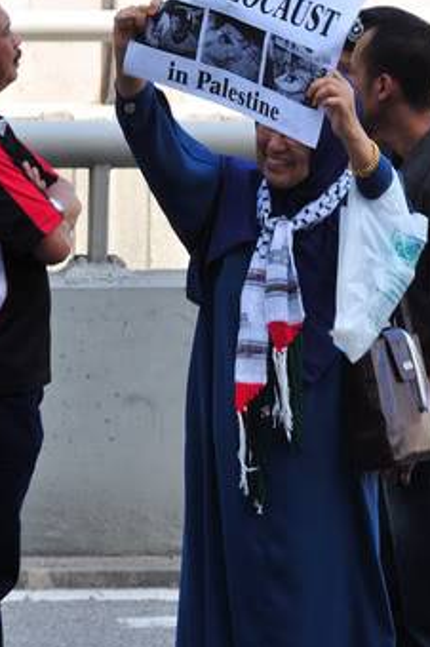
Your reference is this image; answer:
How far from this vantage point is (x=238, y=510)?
9228mm

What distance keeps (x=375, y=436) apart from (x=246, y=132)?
20.4 ft

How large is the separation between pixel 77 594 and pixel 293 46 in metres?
6.27

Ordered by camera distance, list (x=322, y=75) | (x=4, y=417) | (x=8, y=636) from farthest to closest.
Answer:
(x=8, y=636)
(x=4, y=417)
(x=322, y=75)

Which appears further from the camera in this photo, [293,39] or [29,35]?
[29,35]

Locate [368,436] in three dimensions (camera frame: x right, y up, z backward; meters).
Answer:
(0.28, -0.21, -9.09)

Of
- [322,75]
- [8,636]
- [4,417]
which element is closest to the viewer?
[322,75]

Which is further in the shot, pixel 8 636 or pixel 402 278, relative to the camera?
pixel 8 636

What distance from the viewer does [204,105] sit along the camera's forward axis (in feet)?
93.1

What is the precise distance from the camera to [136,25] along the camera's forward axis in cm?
922

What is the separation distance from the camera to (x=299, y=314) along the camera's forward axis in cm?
916

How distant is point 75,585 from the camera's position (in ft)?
50.1

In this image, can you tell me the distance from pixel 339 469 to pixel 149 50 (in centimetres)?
87

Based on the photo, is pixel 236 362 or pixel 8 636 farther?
pixel 8 636

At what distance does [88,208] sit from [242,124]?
0.65m

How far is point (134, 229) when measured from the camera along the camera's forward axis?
19182 mm

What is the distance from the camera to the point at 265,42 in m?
9.06

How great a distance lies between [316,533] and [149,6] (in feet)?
3.41

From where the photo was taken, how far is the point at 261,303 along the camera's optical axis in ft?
30.1

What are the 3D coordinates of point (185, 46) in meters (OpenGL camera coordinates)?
(-0.06, 0.52, -9.20)

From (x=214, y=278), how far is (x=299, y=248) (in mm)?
309

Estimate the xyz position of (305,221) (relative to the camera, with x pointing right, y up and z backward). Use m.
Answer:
(0.17, 0.19, -9.23)

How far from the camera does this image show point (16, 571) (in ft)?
36.7
